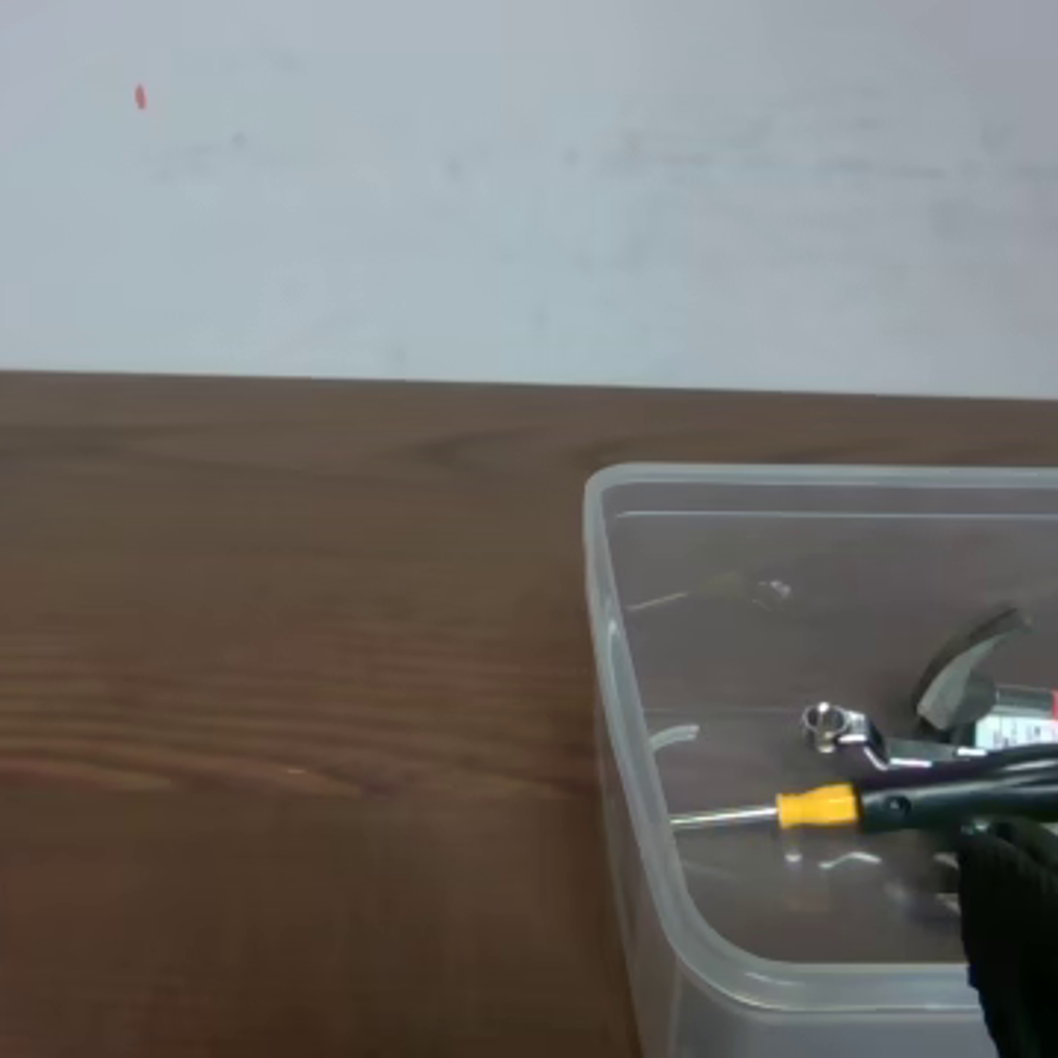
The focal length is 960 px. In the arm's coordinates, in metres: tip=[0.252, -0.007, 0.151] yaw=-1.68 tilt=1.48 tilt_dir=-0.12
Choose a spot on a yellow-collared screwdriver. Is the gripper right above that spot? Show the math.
Yellow-collared screwdriver: pixel (971, 792)
Where the gripper would land: below the picture
Offset right in the picture ≈ 0.142 m
Offset up in the picture ≈ 0.134 m
Picture right, in the arm's axes = (cos(yaw), sin(yaw)) = (cos(-1.68), sin(-1.68)) = (-0.109, -0.994)
Picture up, in the arm's axes = (-sin(yaw), cos(yaw)) = (0.994, -0.109)
Move = offset right * picture right + offset up * picture up = 0.142 * (-0.109, -0.994) + 0.134 * (0.994, -0.109) = (0.118, -0.156) m
New position = tip + move = (0.252, -0.007) + (0.118, -0.156) = (0.370, -0.163) m
Distance to move = sqrt(0.118^2 + (-0.156)^2) = 0.196 m
Lined up (within 0.02 m)? 0.196 >= 0.02, so no
